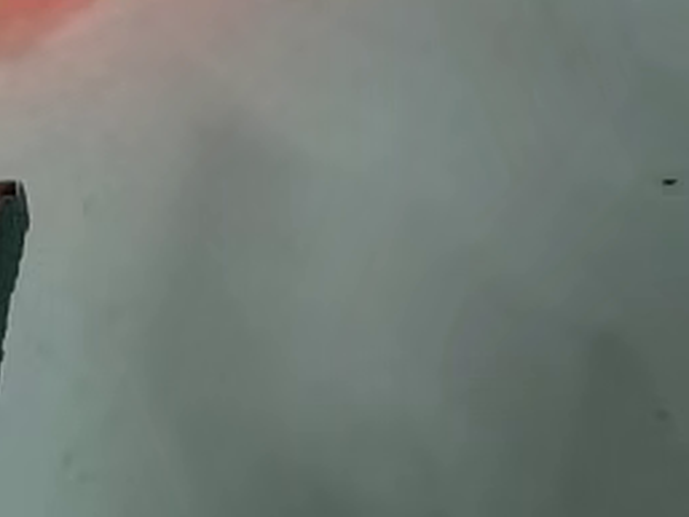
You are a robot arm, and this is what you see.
1. What is the true 3D distance from pixel (x=569, y=258) to pixel (x=127, y=467) in cm? Answer in a sentence.
The actual distance between pixel (x=569, y=258) and pixel (x=127, y=467) is close to 5.5 cm.
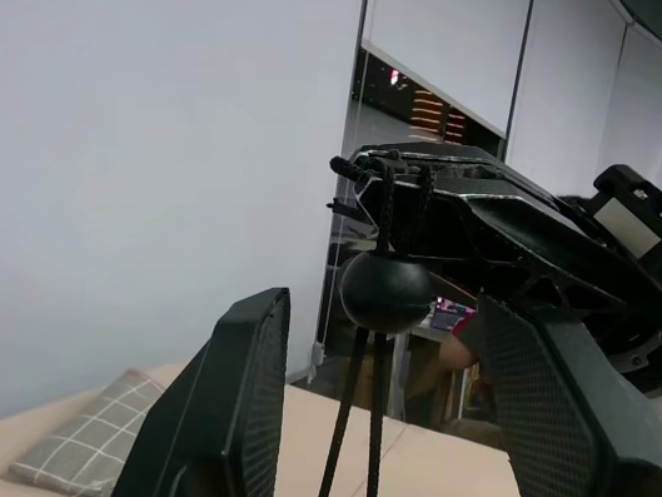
2. What is the true 3D distance from pixel (x=15, y=456) to pixel (x=581, y=239) in cm? Answer in a sentence.
The actual distance between pixel (x=15, y=456) and pixel (x=581, y=239) is close to 58.9 cm.
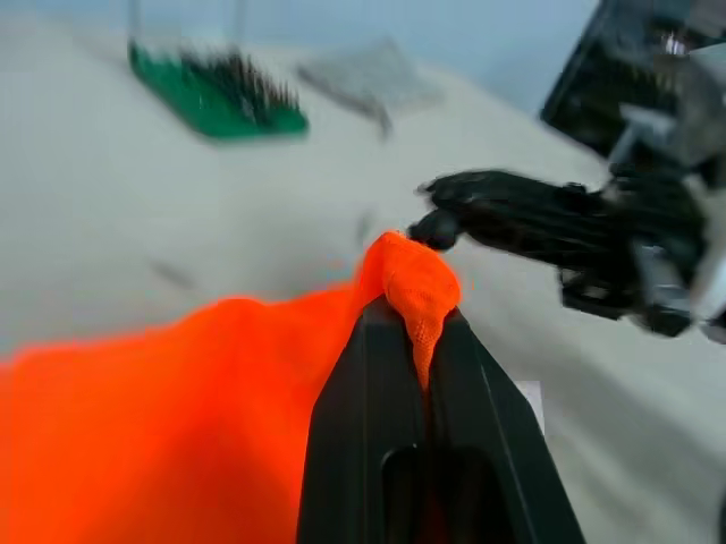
3. What is the true 3D distance from pixel (x=399, y=91) to pixel (x=666, y=328) in cm? Answer in a sentence.
The actual distance between pixel (x=399, y=91) and pixel (x=666, y=328) is close to 48.8 cm.
